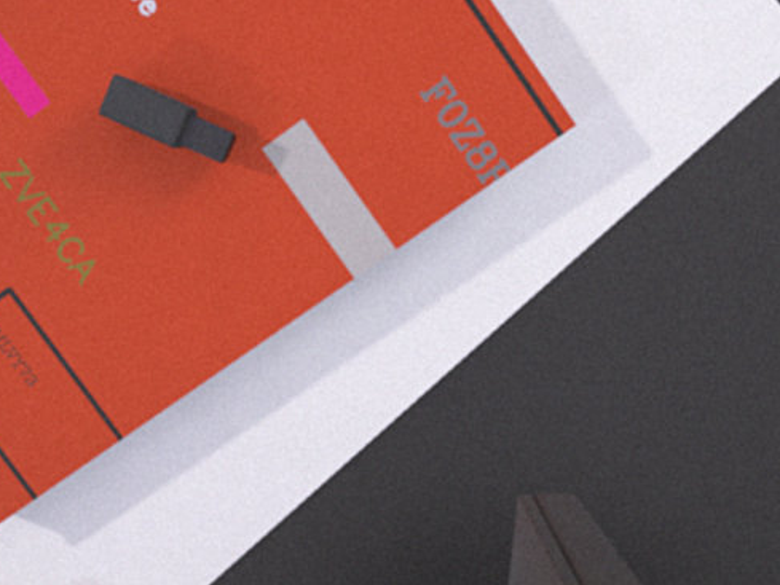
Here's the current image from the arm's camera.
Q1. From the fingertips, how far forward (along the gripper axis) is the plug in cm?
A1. About 11.9 centimeters

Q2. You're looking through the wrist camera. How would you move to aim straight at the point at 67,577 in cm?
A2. 5.4 centimeters left, 10.3 centimeters down

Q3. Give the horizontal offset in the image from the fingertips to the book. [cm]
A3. 4.4 centimeters left

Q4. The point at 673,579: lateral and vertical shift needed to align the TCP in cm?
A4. 12.6 centimeters right, 9.5 centimeters down

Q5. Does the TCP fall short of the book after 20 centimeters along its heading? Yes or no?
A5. No

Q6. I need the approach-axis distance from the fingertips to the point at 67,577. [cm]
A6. About 13.6 centimeters

